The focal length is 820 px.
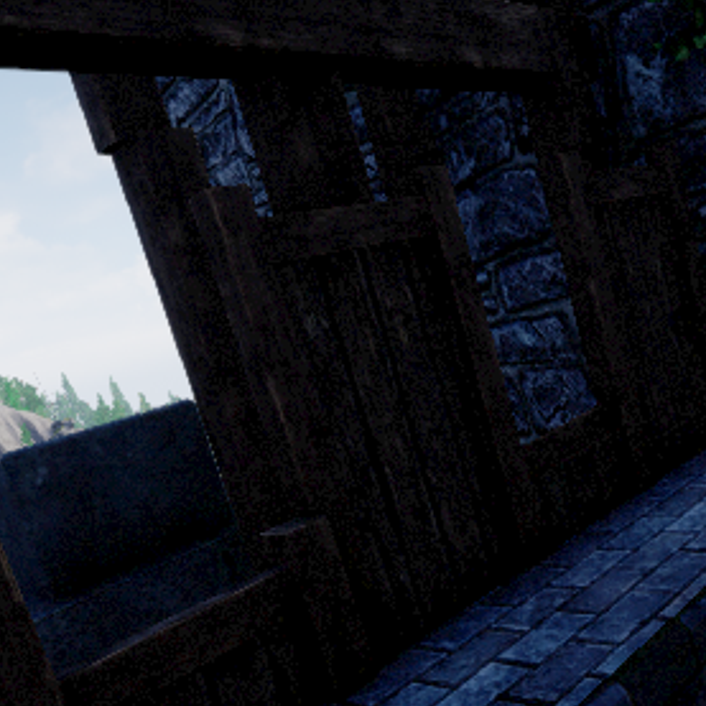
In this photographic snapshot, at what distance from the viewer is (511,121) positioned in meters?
5.98

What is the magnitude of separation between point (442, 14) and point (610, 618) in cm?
305

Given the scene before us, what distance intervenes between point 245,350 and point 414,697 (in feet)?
4.13

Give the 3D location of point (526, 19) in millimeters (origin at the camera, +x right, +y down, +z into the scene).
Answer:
(1009, -1834, 4772)

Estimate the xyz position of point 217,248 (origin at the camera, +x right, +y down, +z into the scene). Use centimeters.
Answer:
(-40, -31, 278)

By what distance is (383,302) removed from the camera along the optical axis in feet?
10.4

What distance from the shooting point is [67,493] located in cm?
563

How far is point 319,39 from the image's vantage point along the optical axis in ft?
12.0

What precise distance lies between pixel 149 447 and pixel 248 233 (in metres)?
3.55

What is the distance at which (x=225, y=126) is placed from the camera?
9.24 metres

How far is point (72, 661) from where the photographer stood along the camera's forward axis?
17.0ft

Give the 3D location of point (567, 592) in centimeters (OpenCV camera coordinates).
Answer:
(83, 93, 296)

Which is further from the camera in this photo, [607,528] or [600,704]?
[607,528]

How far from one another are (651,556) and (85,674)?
2.06 meters

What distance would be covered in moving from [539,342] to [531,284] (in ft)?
1.48

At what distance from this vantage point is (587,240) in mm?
3926

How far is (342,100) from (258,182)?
522cm

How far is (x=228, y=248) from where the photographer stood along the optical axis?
9.01ft

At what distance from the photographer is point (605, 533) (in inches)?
137
